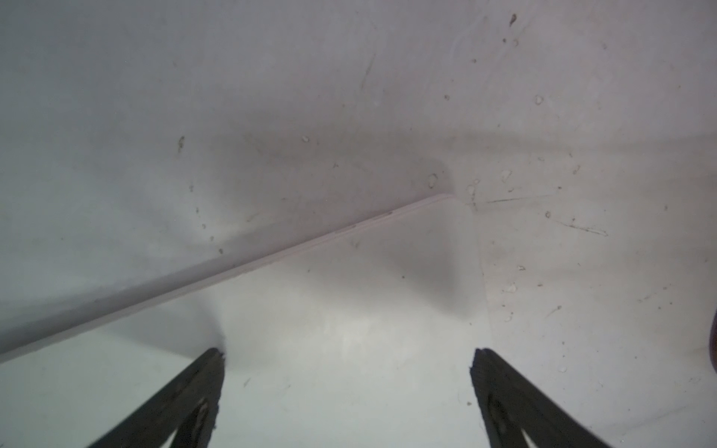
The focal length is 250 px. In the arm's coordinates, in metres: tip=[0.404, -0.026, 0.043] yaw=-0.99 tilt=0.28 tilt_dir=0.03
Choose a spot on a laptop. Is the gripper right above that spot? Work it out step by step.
Laptop: at (349, 329)
Where the gripper would land: (346, 328)
Gap right in the image ~ 0.002 m
Gap up in the image ~ -0.001 m
Image right, in the arm's axes = (cos(yaw), sin(yaw)) = (cos(-0.99), sin(-0.99)) = (0.549, -0.836)
Image up, in the arm's axes = (-sin(yaw), cos(yaw)) = (0.836, 0.549)
Move = gap right * image right + gap up * image up = 0.002 * (0.549, -0.836) + (-0.001) * (0.836, 0.549) = (0.000, -0.002) m
Goal = tip + move = (0.404, -0.026) + (0.000, -0.002) = (0.404, -0.028) m
Distance to move = sqrt(0.000**2 + (-0.002)**2) = 0.002 m
Lined up (within 0.02 m)? 0.002 < 0.02, so yes
